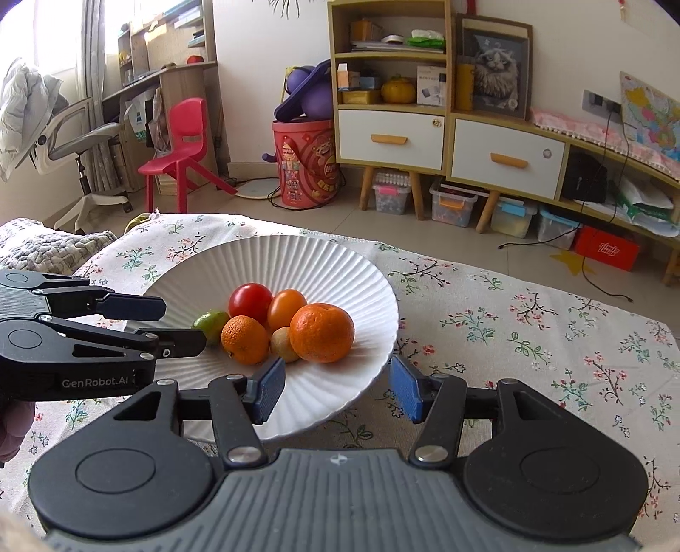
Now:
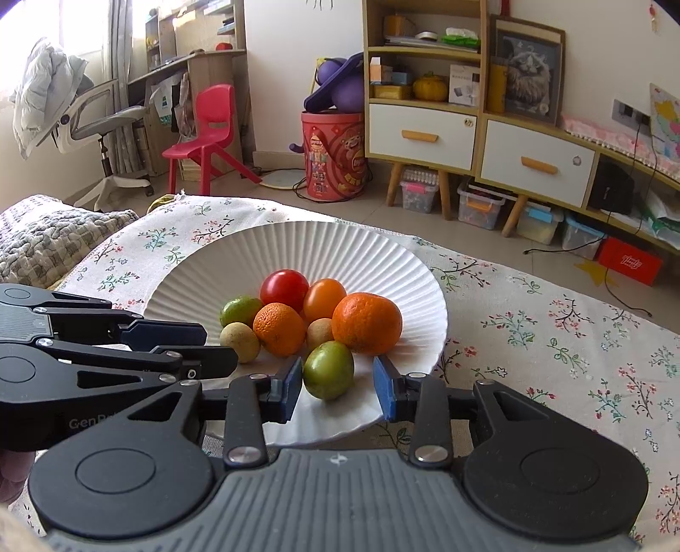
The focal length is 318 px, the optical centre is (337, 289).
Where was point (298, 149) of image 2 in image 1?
[271, 159]
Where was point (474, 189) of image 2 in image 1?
[446, 188]
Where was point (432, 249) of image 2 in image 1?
[393, 254]
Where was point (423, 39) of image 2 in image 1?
[389, 42]
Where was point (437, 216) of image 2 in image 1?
[410, 217]
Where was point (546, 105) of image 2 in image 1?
[515, 100]
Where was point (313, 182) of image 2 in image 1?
[287, 190]
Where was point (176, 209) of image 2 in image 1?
[151, 229]
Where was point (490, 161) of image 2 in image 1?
[460, 160]
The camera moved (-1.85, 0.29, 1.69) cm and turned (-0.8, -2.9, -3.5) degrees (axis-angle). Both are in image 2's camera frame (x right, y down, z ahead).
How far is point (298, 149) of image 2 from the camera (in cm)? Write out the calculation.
In image 1: (271, 159)
Lens distortion: too large to triangulate
Estimated depth ≈ 117.6 cm
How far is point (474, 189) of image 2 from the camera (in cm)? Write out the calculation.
In image 1: (446, 188)
Lens distortion: too large to triangulate
Estimated depth ≈ 96.6 cm
